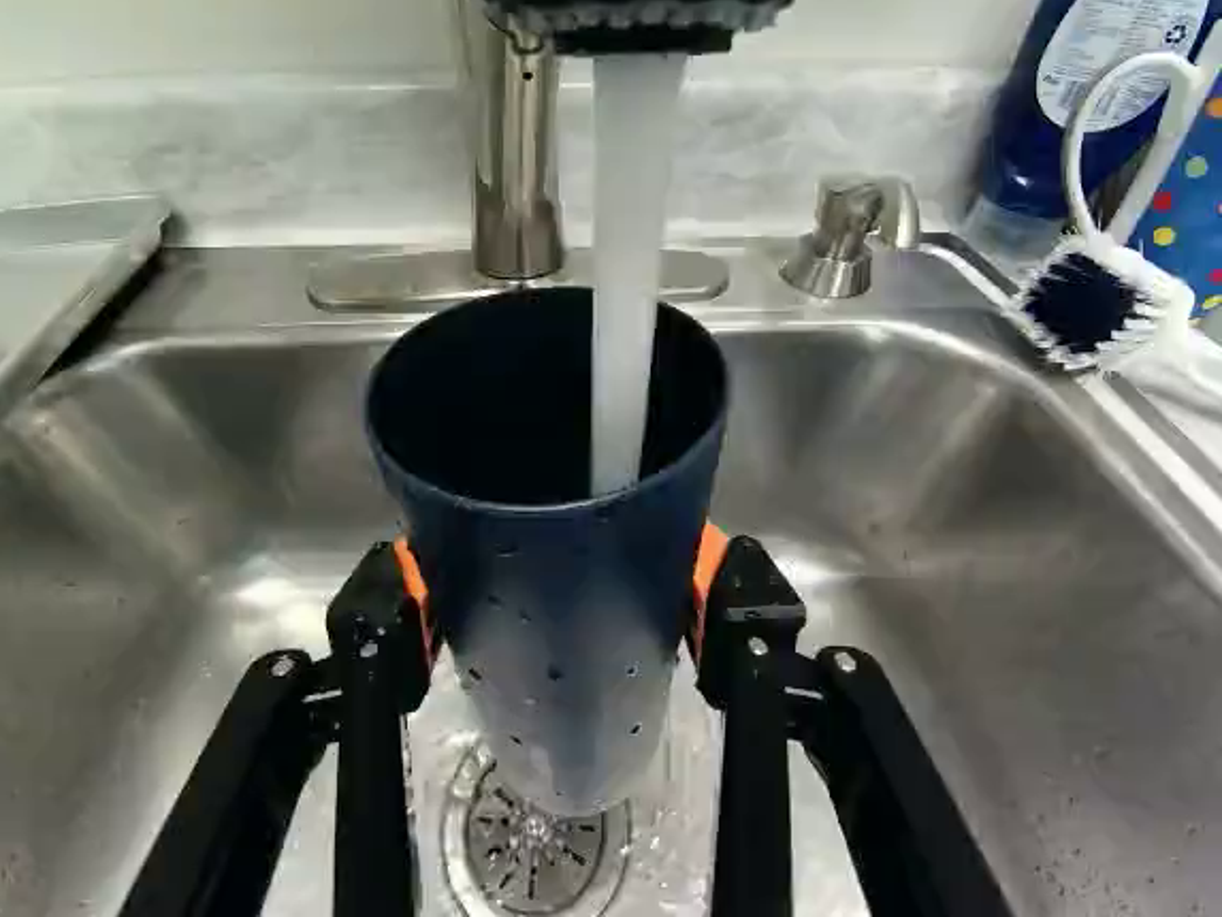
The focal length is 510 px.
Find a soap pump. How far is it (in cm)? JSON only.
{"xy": [839, 246], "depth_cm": 30.2}
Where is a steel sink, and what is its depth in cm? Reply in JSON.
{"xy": [967, 489], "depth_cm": 29.2}
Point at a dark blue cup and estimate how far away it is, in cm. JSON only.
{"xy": [551, 578], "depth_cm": 8.5}
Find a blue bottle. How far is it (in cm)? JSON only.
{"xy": [1052, 131], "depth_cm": 29.3}
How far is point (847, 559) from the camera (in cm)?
37.3
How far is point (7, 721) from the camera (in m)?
0.236
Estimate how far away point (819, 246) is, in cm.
30.9
